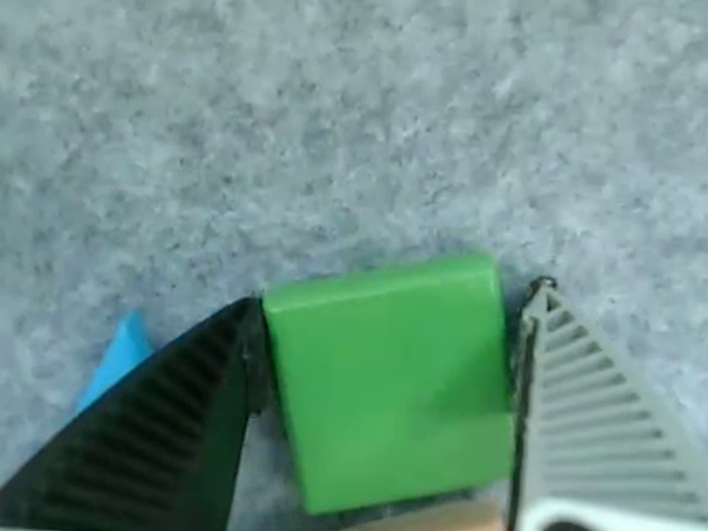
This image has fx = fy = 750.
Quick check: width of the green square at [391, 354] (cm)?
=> ~3.4 centimeters
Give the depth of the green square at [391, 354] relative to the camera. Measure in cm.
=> ~11.3 centimeters
